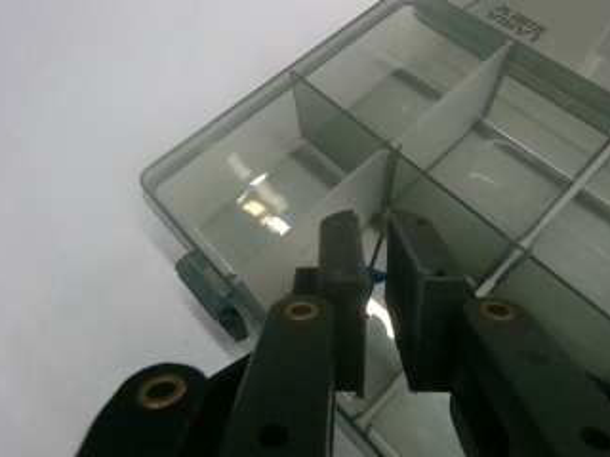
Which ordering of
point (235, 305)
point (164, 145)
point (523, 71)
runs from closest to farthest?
point (235, 305) → point (523, 71) → point (164, 145)

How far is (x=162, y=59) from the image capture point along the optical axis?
21.1 cm

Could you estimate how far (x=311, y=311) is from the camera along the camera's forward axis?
0.235 feet

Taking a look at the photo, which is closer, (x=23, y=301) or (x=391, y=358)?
(x=391, y=358)

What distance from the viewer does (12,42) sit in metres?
0.23

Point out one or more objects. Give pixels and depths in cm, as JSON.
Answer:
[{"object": "divider", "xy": [340, 191], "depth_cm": 11.6}, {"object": "box", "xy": [244, 105], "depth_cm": 14.4}, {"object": "latch", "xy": [208, 294], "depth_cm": 12.7}]

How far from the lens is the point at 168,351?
149 millimetres

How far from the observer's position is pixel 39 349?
0.15 meters

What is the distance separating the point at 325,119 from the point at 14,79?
0.556 ft

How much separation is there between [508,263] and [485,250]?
1.6 centimetres

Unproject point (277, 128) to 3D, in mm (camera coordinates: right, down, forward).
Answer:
(-10, -39, 162)

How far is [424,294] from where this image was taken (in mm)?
72

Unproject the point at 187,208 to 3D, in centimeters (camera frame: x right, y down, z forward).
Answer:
(-4.2, -0.7, 15.4)

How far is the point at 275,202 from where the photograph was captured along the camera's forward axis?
169 mm

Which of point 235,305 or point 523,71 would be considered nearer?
point 235,305

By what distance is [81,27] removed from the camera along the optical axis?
0.746 feet

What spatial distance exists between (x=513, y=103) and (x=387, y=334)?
119 mm

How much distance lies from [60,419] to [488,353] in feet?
0.48
